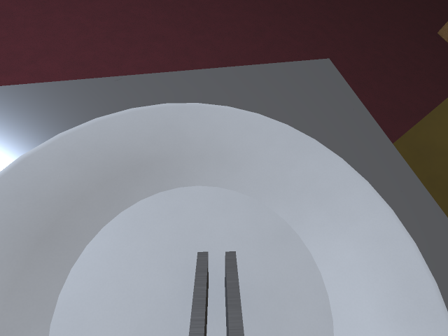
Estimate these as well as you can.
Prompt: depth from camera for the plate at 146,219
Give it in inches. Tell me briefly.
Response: It's about 5.6 inches away.

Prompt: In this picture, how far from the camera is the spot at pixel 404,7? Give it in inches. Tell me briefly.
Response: 75.7 inches from the camera.

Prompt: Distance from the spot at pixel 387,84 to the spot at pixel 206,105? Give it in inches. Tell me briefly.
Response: About 62.1 inches apart.

